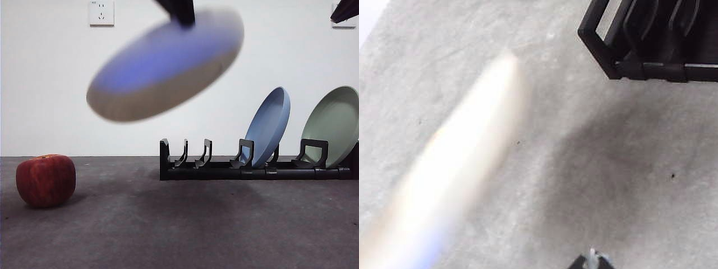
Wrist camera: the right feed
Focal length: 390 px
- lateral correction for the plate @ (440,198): left
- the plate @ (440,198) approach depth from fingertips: 0.152m
